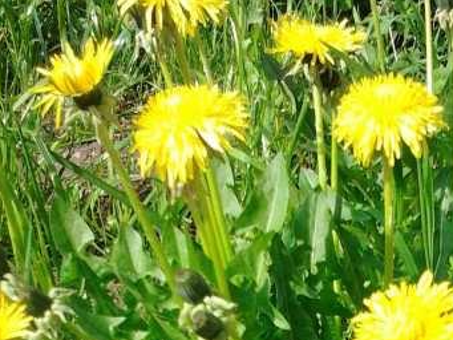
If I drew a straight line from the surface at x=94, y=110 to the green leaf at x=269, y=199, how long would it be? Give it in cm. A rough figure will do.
13 cm
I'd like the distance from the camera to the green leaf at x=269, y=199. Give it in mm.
672 mm
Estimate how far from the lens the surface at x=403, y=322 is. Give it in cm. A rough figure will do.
50 cm
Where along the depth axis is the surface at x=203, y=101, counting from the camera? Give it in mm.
563 mm
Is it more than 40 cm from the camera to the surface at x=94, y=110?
yes
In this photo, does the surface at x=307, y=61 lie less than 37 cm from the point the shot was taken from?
no
